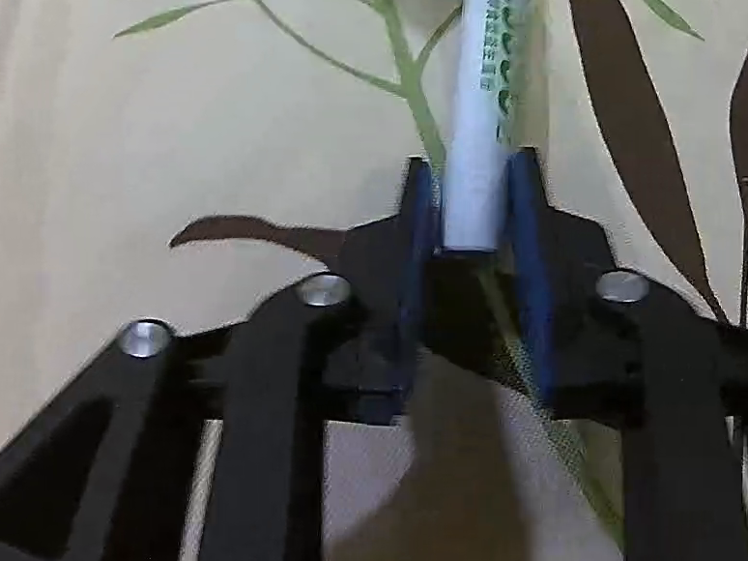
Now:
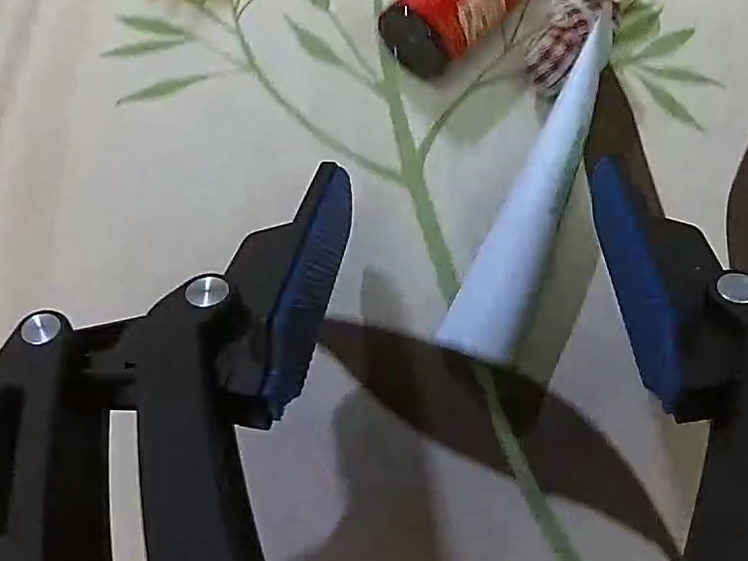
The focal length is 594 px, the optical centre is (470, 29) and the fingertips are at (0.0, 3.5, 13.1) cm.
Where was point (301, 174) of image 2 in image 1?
[302, 93]
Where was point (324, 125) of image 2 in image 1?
[321, 43]
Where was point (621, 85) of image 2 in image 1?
out of view
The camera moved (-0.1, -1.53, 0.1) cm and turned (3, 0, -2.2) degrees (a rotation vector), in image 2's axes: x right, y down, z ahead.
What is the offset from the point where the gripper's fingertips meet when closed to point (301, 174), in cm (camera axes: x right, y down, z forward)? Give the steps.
Match in image 1: (302, 93)
Lens distortion: too large to triangulate
Depth ≈ 14.2 cm
Right of the camera ≈ -4.3 cm
Down from the camera ≈ 3.6 cm
Offset = (right, down, depth) − fingertips = (-4.3, 3.6, 14.2) − (0.0, 3.5, 13.1) = (-4.3, 0.1, 1.1) cm
Between the fingers? maybe
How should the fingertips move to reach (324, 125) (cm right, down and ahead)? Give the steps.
Match in image 1: (321, 43)
Lens distortion: small
Without the rotation = (321, 43) rotated by (-3, 0, 2.2) degrees = (320, 68)
Disparity in y = 68 − 125 = -57 px
Pixels from centre = 68 − 29 = 39 px
Depth = (focal length × move down − pixels from centre × move ahead) ÷ disparity = (594 × (-1.53) − 39 × 0.1) ÷ (-57) = (-908.82 − 3.9) ÷ (-57) = -912.72 ÷ (-57) = 16.0 cm
Right of the camera ≈ -4.1 cm
Down from the camera ≈ 2.6 cm
Offset = (right, down, depth) − fingertips = (-4.1, 2.6, 16.0) − (0.0, 3.5, 13.1) = (-4.1, -0.9, 2.9) cm
Between the fingers? no
